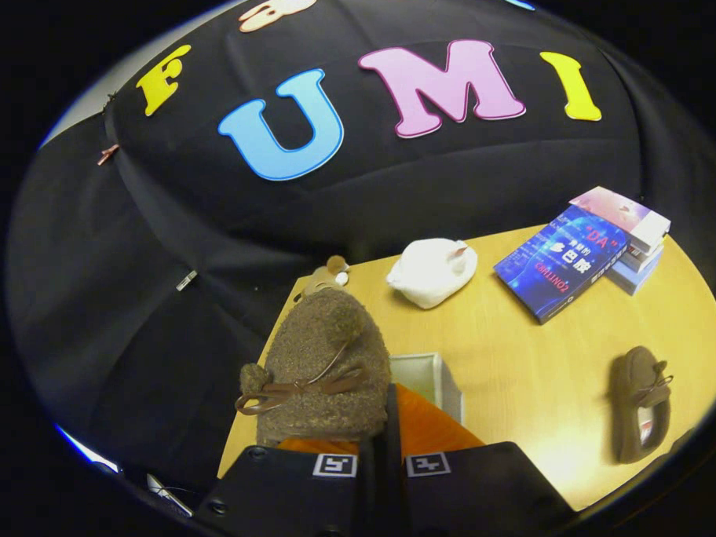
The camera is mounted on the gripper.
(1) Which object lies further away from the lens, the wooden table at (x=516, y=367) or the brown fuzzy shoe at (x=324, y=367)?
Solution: The wooden table
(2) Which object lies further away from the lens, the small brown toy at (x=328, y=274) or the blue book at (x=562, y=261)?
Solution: The small brown toy
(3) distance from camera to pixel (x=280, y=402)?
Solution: 10.8 centimeters
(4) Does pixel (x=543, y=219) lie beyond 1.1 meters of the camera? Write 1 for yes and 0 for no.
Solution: 0
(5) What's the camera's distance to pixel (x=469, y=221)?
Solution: 66.9 centimeters
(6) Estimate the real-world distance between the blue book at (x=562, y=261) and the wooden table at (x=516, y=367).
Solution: 23.9 centimeters
